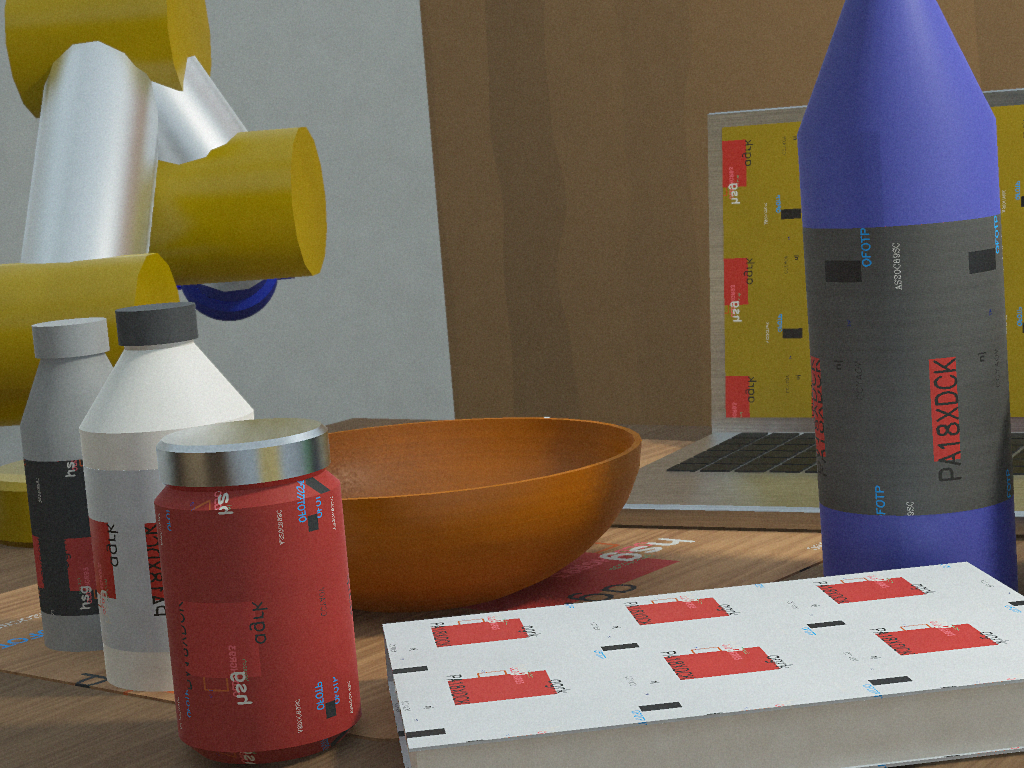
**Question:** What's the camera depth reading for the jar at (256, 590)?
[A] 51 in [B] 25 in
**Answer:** B

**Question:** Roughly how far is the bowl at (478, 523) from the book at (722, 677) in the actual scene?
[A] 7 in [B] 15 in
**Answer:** A

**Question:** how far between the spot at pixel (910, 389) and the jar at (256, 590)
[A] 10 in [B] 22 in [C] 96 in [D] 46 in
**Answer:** A

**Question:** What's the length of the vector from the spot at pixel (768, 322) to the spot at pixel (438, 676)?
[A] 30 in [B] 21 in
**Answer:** B

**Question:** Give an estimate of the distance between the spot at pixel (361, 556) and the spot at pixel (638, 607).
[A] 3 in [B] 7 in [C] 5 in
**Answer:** C

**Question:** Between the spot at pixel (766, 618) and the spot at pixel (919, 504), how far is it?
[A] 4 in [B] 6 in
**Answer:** A

